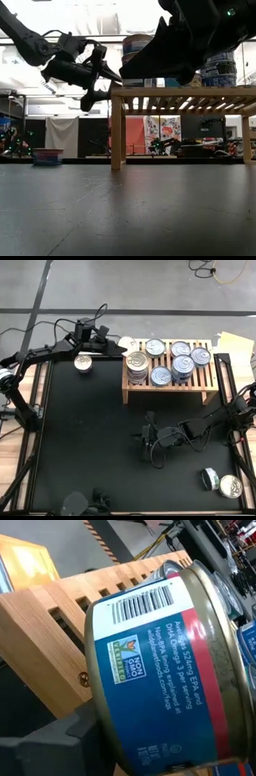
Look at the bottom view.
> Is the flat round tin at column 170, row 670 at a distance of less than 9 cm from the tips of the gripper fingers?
Yes.
